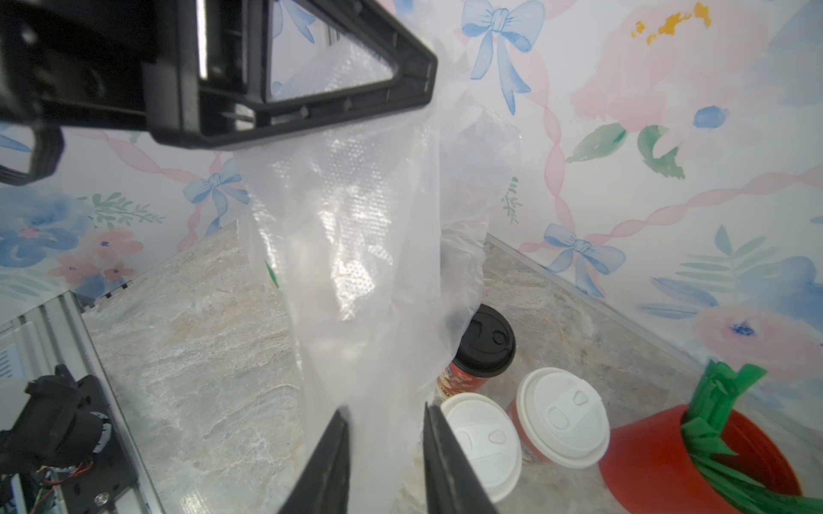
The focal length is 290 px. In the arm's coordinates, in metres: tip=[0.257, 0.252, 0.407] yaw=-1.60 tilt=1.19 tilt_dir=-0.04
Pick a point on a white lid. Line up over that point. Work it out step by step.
White lid: at (481, 425)
Where the gripper would land: (385, 505)
Offset right in the image ≈ 0.093 m
Offset up in the image ≈ 0.050 m
Image right, in the arm's axes = (cos(yaw), sin(yaw)) = (cos(-1.60), sin(-1.60)) = (-0.029, -1.000)
Image up, in the arm's axes = (-sin(yaw), cos(yaw)) = (1.000, -0.029)
Move = offset right · image right + offset up · image up = 0.093 · (-0.029, -1.000) + 0.050 · (1.000, -0.029) = (0.047, -0.094) m
Goal = tip + move = (0.257, 0.252) + (0.047, -0.094) = (0.304, 0.158) m
Distance to move = √(0.047² + (-0.094)²) = 0.105 m
Already lined up (within 0.02 m)? 0.105 ≥ 0.02, so no
